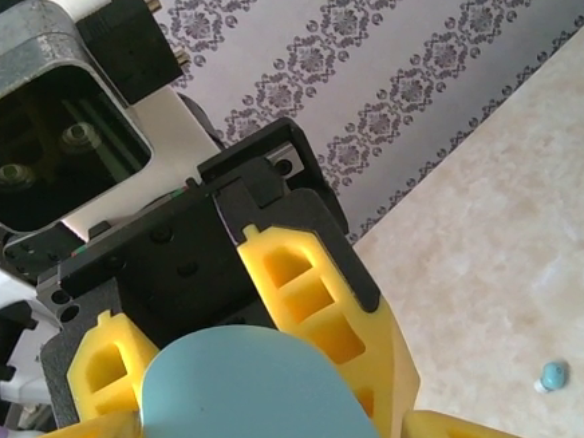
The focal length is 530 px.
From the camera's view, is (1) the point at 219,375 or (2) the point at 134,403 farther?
(2) the point at 134,403

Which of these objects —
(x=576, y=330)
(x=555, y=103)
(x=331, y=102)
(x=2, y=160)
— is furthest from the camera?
(x=331, y=102)

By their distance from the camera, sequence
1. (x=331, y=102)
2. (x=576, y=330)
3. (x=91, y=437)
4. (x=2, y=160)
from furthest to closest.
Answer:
(x=331, y=102) > (x=576, y=330) > (x=2, y=160) > (x=91, y=437)

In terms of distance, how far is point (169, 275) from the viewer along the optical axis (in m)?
0.160

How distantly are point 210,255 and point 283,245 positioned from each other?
0.036 m

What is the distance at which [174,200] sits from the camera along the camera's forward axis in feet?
0.510

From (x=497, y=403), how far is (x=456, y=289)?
0.135m

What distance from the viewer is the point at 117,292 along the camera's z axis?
0.466 ft

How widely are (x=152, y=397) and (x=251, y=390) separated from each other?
18 millimetres

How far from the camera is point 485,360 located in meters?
0.491

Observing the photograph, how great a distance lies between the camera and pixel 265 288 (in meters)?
0.132

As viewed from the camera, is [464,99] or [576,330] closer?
[576,330]

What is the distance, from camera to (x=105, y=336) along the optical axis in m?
0.132

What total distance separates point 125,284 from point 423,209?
565 millimetres

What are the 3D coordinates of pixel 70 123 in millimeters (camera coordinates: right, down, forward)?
(-49, -21, 114)

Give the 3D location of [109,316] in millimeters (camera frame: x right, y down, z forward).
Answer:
(-48, 26, 135)

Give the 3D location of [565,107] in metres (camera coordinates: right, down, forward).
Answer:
(0.301, -0.122, 0.592)

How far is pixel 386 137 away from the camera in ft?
2.447

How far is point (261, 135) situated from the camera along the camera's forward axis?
0.547ft

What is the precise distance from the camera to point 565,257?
19.26 inches

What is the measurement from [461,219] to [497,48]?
0.255 meters

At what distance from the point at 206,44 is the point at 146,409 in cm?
60.7

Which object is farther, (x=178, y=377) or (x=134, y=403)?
(x=134, y=403)
